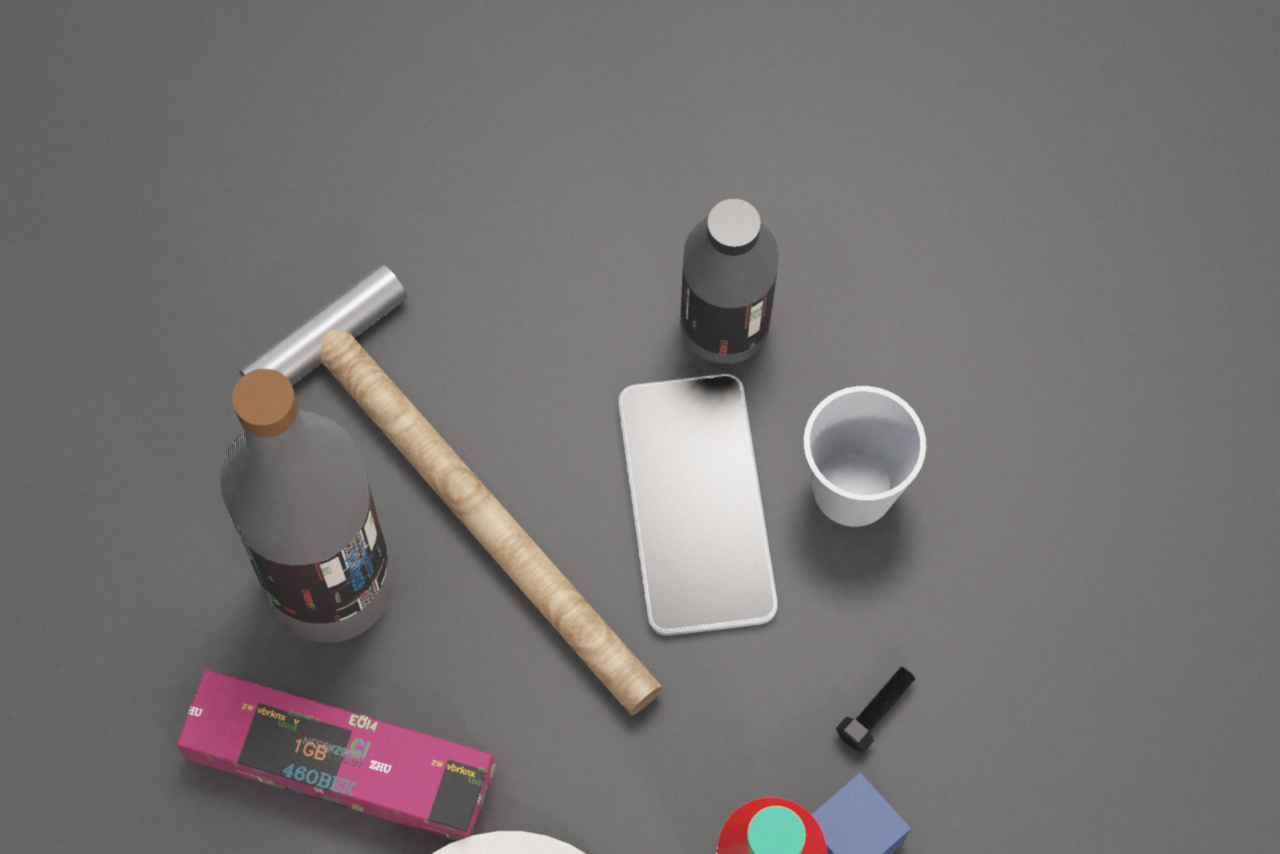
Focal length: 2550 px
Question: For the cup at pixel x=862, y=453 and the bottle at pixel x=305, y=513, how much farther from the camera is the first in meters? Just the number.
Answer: 0.23

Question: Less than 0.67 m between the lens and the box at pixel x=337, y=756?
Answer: No

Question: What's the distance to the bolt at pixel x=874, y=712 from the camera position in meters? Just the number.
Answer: 1.49

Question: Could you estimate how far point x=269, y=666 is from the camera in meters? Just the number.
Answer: 1.51

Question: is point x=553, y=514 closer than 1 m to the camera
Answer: No

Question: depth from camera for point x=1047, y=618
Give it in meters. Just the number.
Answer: 1.52

